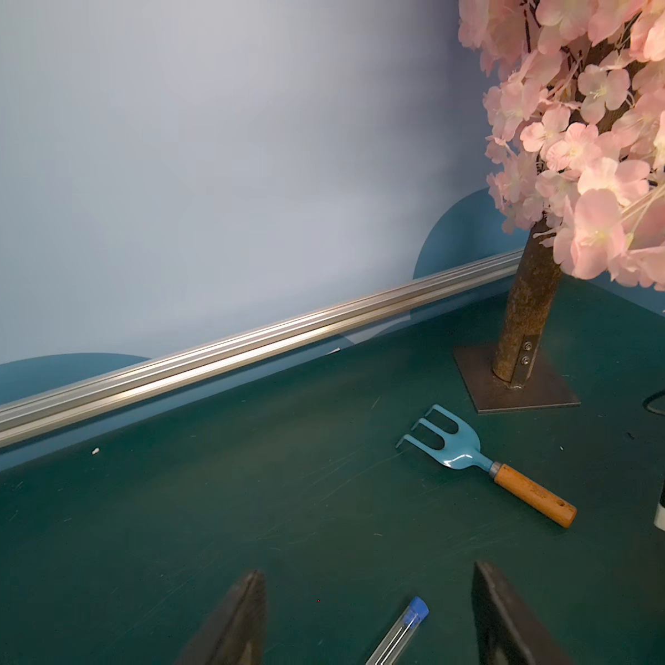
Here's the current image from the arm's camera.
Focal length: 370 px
Suppose the arm on whichever side of the frame is closer handles the dark base plate at (521,397). Is that the left-side arm?

no

If a left-to-right scan line sweeps across the photo, does it pass the gripper after or before the fitted stopper at (415,610)?

before

